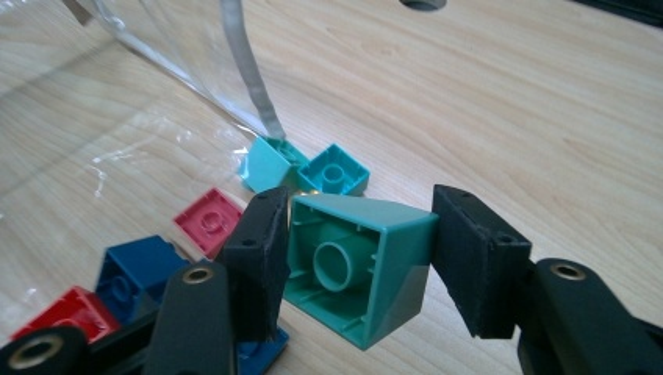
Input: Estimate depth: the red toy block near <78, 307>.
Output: 6.5 inches
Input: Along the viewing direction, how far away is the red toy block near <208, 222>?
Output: 7.9 inches
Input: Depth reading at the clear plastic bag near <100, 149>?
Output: 9.3 inches
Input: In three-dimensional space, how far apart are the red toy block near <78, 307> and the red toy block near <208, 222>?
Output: 2.9 inches
